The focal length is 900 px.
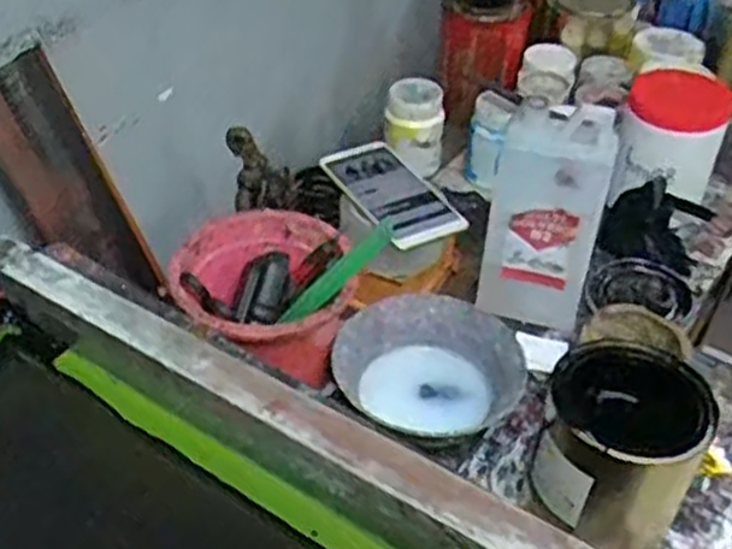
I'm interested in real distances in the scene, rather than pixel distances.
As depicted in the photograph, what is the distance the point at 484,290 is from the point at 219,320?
305 mm

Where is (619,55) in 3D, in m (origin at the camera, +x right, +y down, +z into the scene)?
(0.309, -0.267, 1.114)

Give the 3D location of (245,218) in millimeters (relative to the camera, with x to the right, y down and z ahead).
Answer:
(-106, -49, 783)

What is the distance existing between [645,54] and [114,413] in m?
0.806

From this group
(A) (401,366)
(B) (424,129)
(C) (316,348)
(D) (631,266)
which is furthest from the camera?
(B) (424,129)

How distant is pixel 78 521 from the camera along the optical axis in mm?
504

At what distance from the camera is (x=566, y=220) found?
0.789 meters

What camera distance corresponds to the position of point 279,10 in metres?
1.096

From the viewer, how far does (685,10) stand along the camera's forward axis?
1.172m

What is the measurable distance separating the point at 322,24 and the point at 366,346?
50.5 centimetres

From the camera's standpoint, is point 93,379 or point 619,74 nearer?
point 93,379

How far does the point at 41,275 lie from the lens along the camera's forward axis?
23.44 inches

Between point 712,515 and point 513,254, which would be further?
point 513,254

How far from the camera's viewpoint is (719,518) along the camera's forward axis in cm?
72.1

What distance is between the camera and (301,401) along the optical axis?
1.702 feet

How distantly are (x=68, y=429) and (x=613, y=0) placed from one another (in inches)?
34.28

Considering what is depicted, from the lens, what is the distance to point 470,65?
1.112 m

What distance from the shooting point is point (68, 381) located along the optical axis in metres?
0.579

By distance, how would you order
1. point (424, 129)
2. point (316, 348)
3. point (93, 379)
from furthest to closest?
point (424, 129) → point (316, 348) → point (93, 379)

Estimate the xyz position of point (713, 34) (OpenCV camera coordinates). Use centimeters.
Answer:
(45.1, -31.2, 119.2)

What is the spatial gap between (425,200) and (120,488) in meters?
0.425

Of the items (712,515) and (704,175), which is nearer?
(712,515)

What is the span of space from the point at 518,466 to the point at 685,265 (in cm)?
34.3
